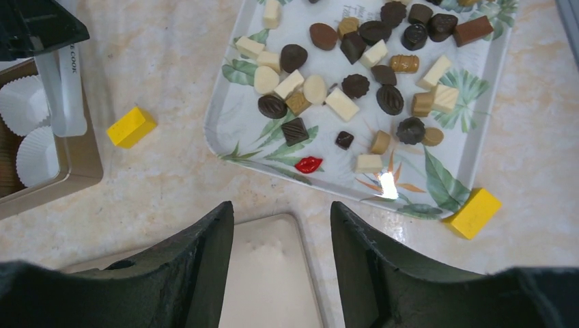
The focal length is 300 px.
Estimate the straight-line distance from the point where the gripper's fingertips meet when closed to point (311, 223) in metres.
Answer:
0.200

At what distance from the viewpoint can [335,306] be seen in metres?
0.327

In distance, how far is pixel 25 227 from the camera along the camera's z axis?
0.388m

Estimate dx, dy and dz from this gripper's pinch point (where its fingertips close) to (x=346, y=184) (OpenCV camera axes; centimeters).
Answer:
(6.9, 0.0, 18.8)

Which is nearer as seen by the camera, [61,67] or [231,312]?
[61,67]

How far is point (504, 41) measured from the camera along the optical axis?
12.61 inches

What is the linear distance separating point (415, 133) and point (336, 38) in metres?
0.140

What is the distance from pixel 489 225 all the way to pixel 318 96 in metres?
0.233

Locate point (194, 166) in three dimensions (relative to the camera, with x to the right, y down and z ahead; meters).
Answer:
(-0.118, 0.001, 0.368)

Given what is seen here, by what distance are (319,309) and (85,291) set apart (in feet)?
1.053

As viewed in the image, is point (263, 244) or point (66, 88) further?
point (263, 244)

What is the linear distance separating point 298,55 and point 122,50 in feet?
0.825

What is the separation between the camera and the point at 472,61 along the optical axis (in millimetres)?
337

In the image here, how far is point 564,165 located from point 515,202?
0.214 ft

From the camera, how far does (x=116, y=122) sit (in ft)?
1.189

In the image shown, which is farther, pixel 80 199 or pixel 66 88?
pixel 80 199

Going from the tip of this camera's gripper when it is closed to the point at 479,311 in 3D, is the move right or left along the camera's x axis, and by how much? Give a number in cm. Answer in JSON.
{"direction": "right", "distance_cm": 3.0}

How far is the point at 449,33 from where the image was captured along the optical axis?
0.334 meters

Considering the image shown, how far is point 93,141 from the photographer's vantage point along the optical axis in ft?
1.264

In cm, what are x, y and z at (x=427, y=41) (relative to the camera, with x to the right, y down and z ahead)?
(16.1, -14.6, 34.3)

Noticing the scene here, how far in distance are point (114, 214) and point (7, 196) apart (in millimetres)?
108

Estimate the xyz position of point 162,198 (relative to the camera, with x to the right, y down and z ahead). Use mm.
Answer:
(-160, 41, 369)

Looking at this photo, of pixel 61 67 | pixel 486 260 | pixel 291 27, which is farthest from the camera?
pixel 291 27

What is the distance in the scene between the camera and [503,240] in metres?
0.313

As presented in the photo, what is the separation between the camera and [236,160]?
1.145ft

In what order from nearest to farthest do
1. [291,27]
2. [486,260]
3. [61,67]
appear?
[61,67]
[486,260]
[291,27]

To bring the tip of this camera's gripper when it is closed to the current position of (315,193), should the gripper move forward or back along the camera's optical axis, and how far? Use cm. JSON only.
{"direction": "forward", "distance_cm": 19.7}
